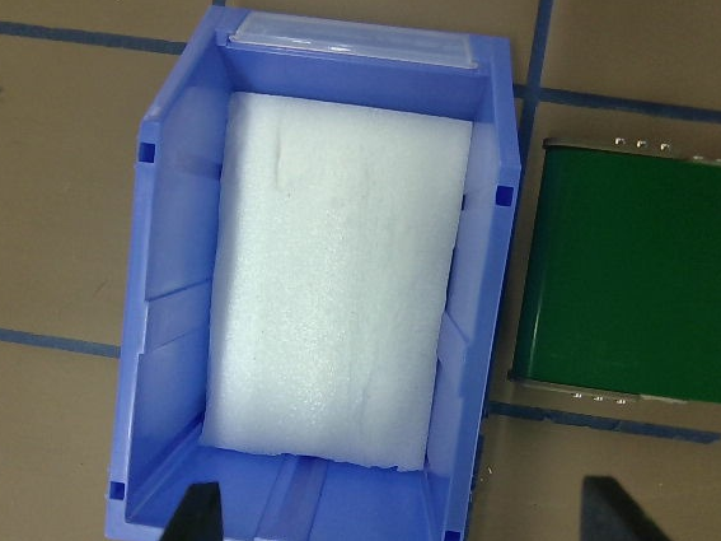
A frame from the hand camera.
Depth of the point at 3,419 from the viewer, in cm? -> 47.7
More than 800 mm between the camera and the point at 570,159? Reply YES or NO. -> NO.
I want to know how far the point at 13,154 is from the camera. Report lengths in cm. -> 45.9
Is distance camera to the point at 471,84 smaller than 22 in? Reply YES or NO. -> YES.
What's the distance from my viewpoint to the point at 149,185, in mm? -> 327
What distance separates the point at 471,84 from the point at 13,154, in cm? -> 35.4
